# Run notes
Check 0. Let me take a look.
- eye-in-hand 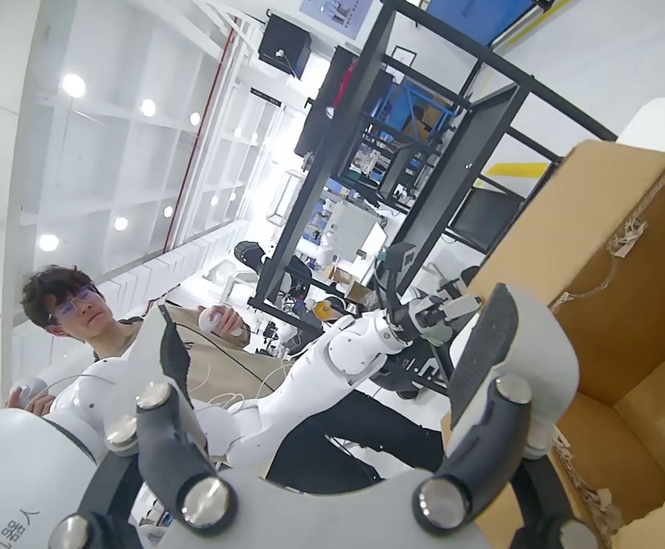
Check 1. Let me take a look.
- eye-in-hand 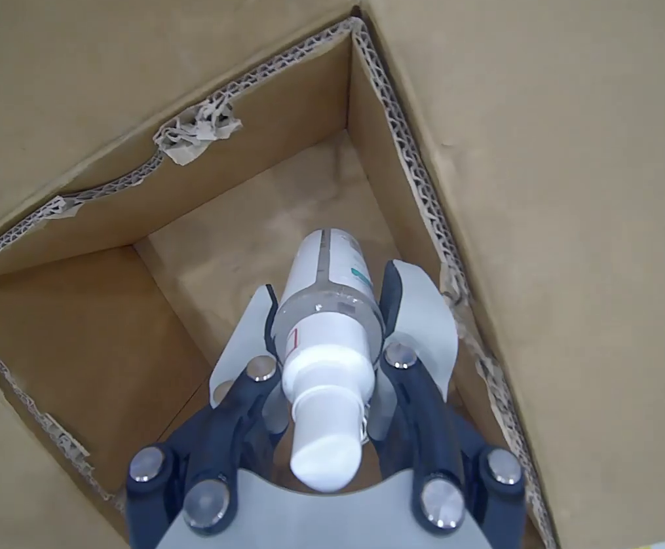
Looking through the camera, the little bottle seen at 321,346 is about 7.5 centimeters away.
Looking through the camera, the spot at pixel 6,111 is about 11.3 centimeters away.
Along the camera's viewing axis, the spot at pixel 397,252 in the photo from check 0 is 49.2 centimeters out.
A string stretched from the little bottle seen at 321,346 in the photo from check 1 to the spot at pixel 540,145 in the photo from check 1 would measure 9.7 centimeters.
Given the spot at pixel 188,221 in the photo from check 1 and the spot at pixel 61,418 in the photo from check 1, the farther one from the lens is the spot at pixel 188,221 in the photo from check 1.
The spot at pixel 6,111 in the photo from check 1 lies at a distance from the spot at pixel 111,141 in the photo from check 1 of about 4.3 centimeters.
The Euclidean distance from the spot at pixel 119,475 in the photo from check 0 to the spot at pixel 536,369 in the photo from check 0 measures 10.2 centimeters.
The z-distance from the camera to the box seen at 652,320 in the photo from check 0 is 29.4 centimeters.
